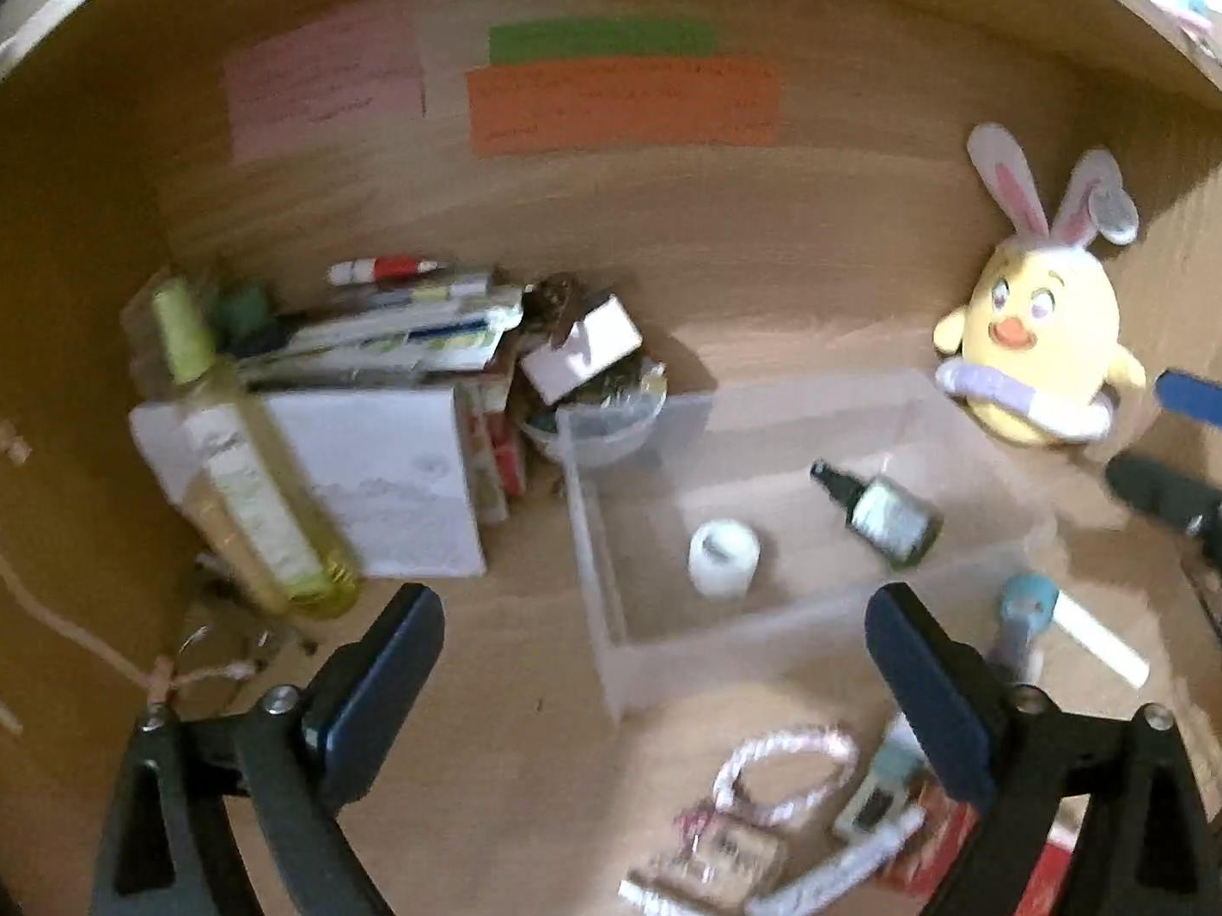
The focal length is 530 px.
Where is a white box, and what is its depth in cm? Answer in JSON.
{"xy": [579, 345], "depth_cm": 32.2}
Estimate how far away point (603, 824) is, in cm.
19.5
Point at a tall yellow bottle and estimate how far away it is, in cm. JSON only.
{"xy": [243, 479], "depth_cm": 20.3}
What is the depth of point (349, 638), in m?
0.26
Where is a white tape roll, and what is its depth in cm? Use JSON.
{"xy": [723, 560], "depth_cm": 28.7}
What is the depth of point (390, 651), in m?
0.08
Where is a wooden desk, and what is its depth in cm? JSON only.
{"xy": [503, 708], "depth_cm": 24.0}
